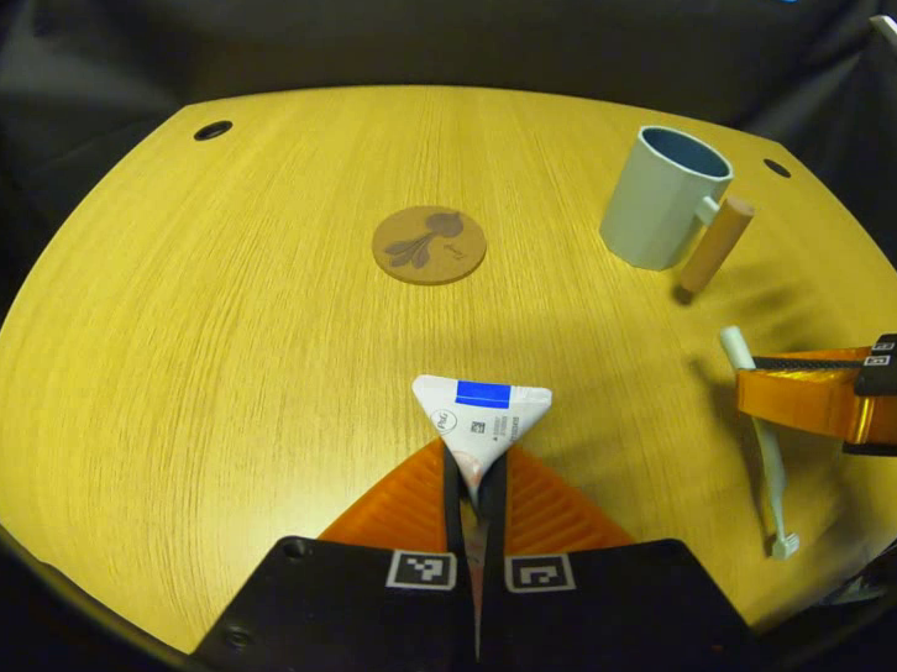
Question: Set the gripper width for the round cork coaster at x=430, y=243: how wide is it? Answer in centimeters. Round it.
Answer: Roughly 9 centimeters.

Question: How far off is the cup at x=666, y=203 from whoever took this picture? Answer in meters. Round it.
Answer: I'd say 0.25 meters.

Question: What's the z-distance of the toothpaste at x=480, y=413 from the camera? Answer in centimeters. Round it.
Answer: About 13 centimeters from the camera.

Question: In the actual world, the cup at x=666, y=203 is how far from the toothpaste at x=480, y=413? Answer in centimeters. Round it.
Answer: About 21 centimeters.

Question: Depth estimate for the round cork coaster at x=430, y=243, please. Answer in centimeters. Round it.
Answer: Somewhere near 30 centimeters.

